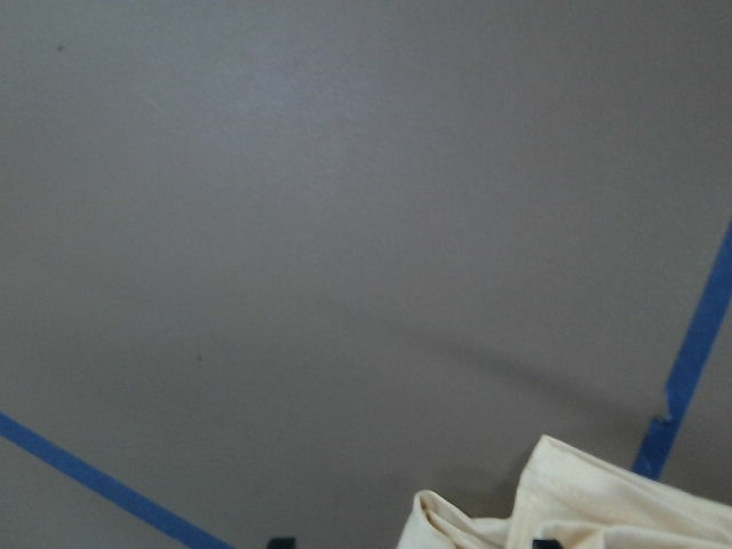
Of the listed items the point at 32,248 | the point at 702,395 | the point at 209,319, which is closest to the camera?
the point at 702,395

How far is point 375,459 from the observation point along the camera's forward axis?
22.8cm

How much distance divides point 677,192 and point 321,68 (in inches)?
6.41

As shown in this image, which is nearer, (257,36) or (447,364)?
(447,364)

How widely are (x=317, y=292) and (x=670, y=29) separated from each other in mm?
184

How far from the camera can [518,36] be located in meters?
0.229

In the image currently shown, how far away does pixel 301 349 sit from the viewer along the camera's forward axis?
0.240 meters

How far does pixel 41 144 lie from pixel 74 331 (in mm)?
101

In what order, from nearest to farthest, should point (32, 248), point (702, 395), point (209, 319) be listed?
1. point (702, 395)
2. point (209, 319)
3. point (32, 248)

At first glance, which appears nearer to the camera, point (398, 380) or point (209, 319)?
point (398, 380)

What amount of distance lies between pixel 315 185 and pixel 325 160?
13mm

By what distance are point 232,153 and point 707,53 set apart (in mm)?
209

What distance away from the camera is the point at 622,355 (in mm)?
210

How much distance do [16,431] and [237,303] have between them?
13.9cm

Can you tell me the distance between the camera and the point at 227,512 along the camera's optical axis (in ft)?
0.794

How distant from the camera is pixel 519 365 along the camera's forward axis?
0.715 feet

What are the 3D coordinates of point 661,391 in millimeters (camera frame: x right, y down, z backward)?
(115, 46, -206)

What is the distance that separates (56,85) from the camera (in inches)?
11.04

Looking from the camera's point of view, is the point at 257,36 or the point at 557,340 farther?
the point at 257,36

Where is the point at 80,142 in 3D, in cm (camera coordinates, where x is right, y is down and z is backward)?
(-14.9, -6.8, -27.4)

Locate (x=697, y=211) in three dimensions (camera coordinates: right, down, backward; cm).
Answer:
(13.0, -2.4, -20.9)

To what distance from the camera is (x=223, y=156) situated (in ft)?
0.840

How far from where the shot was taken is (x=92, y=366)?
0.264 metres
